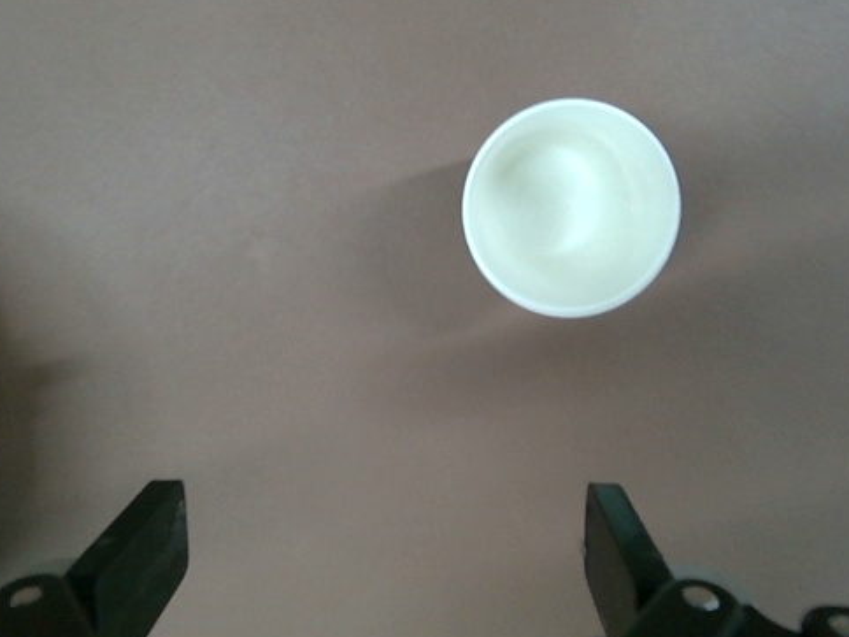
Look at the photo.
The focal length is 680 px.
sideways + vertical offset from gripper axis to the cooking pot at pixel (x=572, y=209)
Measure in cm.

7.8 cm right; 7.4 cm up.

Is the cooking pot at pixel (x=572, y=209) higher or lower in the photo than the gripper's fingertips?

Higher.

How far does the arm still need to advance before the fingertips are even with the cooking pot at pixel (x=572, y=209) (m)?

Around 0.163 m.

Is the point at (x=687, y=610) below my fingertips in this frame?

Yes.

